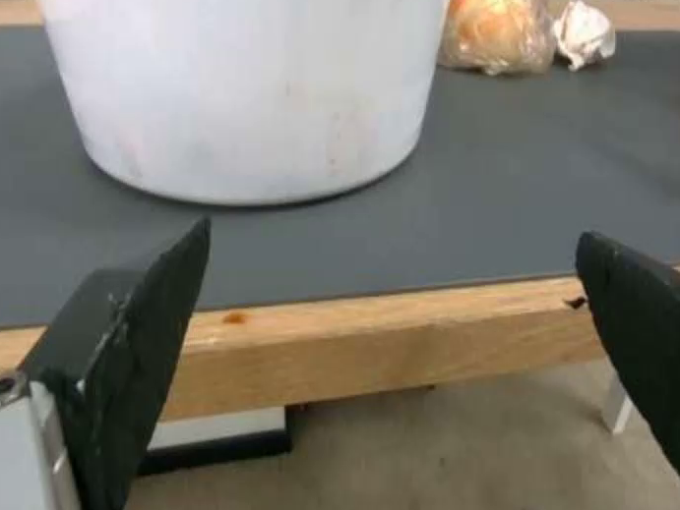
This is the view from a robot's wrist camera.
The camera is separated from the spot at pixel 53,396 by 7.7 centimetres.
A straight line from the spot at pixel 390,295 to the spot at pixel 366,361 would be 2.0 centimetres long.
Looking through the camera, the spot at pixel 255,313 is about 16.5 centimetres away.
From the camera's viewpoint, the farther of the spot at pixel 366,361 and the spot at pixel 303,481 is the spot at pixel 303,481.
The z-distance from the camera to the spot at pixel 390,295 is 17.5 centimetres.
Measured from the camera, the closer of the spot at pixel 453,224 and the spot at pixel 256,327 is the spot at pixel 256,327.
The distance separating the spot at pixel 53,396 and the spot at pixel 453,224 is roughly 16.6 centimetres.
